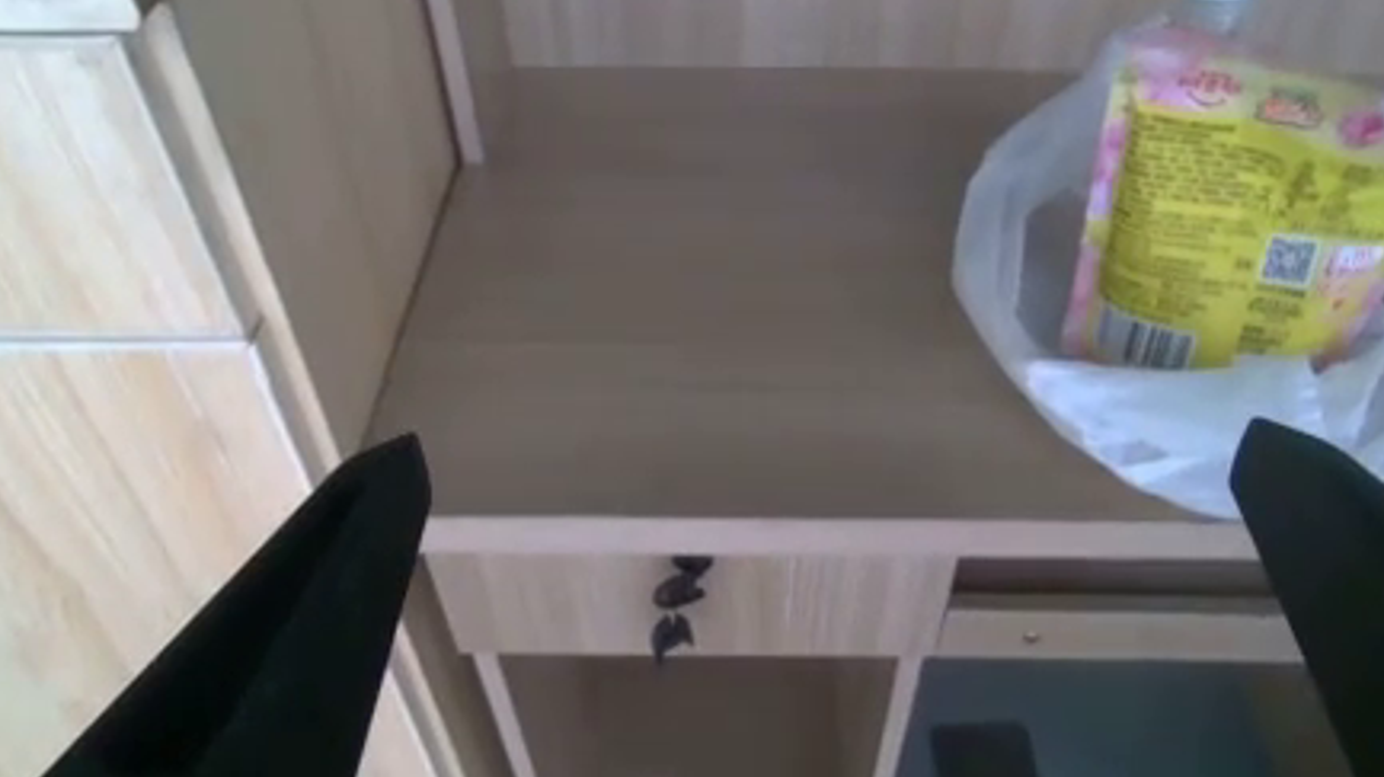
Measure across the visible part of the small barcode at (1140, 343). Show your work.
Actual span ~ 4.6 cm
Endpoints: (1102, 330), (1186, 360)
Span in the image = sqrt((1186 - 1102)**2 + (360 - 330)**2) = 89 px
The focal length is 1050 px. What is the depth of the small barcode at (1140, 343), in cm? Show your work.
Distance from the camera = focal length * actual span / span in the image = 1050 * 4.6 / 89 = 54.3 cm
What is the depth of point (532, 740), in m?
0.769
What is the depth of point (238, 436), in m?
0.486
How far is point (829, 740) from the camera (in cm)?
105.3
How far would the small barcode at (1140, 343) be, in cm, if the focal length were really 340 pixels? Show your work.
Distance from the camera = focal length * actual span / span in the image = 340 * 4.6 / 89 = 17.6 cm
